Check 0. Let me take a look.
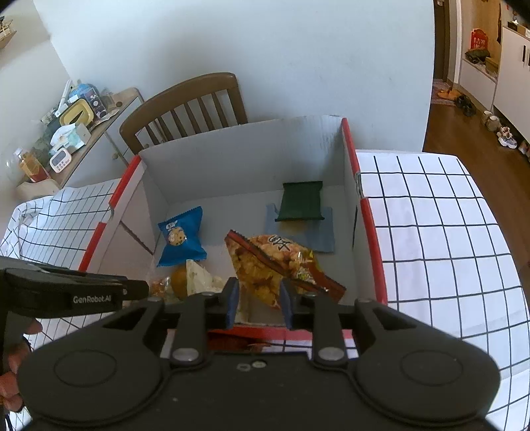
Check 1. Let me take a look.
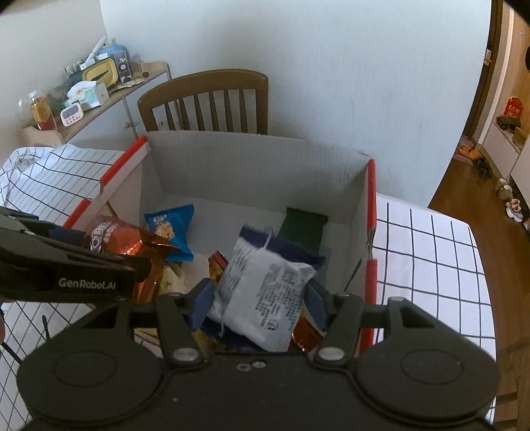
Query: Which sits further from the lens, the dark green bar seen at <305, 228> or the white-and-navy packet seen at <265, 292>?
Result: dark green bar
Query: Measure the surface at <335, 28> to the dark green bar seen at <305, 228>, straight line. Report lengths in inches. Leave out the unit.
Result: 31.3
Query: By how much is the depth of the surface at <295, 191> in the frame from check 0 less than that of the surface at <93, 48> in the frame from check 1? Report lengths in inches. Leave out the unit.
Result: 15.8
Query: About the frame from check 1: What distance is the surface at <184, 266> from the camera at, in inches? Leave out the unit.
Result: 11.1
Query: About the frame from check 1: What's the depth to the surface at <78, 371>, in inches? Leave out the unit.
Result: 1.6
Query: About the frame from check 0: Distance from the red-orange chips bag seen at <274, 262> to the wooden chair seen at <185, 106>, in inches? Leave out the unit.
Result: 32.6
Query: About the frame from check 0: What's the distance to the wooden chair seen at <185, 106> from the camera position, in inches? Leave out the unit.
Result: 32.0
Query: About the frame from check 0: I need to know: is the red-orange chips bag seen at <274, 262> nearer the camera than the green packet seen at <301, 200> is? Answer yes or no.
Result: yes
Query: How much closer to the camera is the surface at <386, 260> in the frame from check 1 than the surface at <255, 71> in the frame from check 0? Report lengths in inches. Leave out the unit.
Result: 22.7
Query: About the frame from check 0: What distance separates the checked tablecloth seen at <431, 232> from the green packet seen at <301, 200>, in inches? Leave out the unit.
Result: 6.8
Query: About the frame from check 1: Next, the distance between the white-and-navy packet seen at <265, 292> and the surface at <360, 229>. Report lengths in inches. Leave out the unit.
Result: 5.2
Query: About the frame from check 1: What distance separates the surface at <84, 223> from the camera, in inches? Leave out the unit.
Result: 8.5
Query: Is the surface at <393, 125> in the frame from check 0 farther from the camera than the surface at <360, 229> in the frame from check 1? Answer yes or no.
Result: yes
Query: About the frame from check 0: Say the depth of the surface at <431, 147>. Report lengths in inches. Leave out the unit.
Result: 54.5
